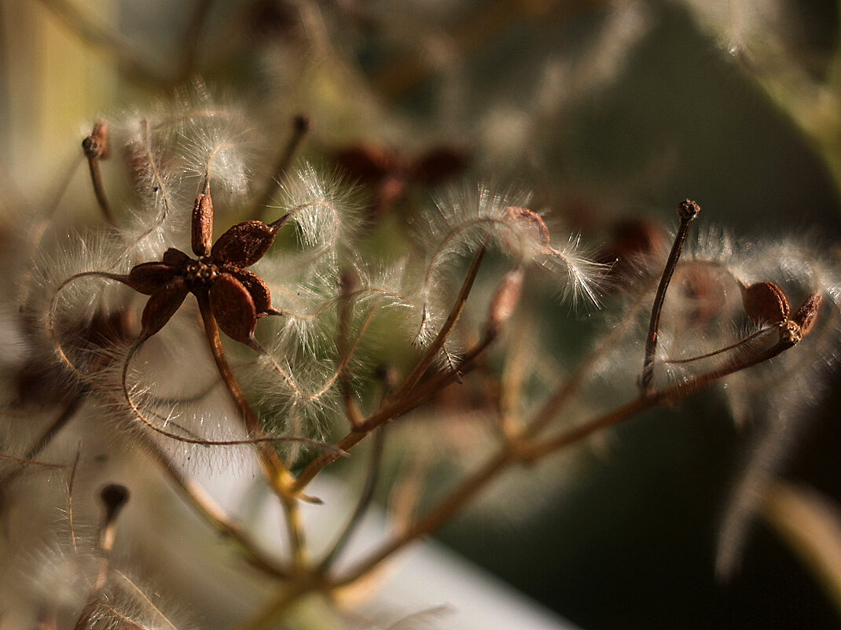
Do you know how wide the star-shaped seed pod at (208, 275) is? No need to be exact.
14 mm
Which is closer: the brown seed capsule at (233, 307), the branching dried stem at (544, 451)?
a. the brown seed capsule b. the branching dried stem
a. the brown seed capsule
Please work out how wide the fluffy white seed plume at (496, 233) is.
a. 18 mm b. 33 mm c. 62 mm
a. 18 mm
